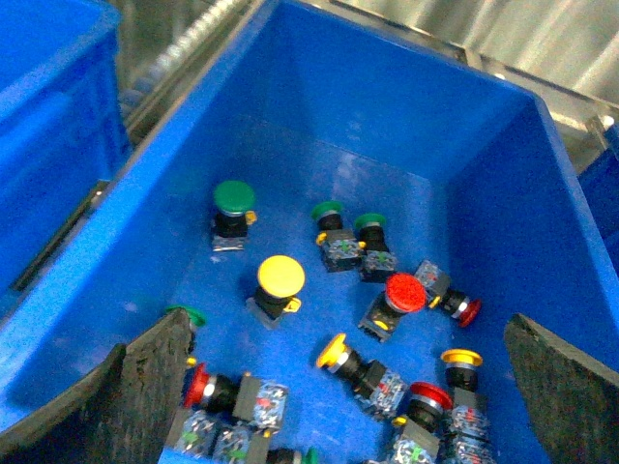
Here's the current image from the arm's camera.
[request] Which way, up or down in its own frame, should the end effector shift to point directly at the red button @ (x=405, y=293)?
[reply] In the gripper's own frame, the vertical direction toward the red button @ (x=405, y=293) is down.
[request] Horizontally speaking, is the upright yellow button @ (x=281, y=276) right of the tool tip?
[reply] no
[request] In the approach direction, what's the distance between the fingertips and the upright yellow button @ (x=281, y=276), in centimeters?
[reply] The approach depth from the fingertips to the upright yellow button @ (x=281, y=276) is about 18.6cm.
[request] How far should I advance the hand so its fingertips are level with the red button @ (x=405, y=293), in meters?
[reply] The gripper's remaining advance to be level with the red button @ (x=405, y=293) is 0.202m.
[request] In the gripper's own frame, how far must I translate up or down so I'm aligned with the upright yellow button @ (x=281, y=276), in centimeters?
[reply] The TCP, moving up or down in the end effector's frame to center on the upright yellow button @ (x=281, y=276), needs to go 12.1cm down.
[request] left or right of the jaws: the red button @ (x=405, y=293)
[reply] Compared with the jaws, the red button @ (x=405, y=293) is off to the right.
